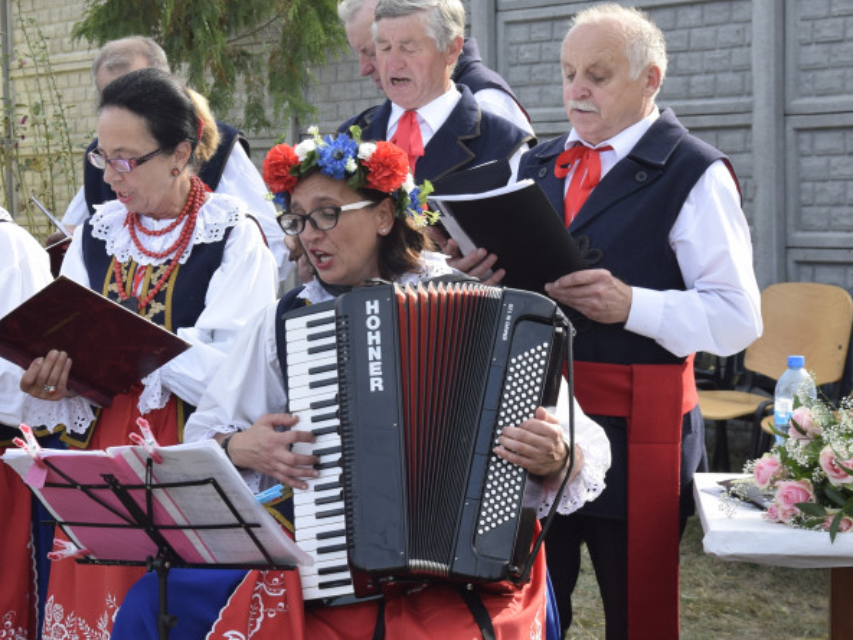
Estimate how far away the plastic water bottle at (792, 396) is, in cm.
329.9
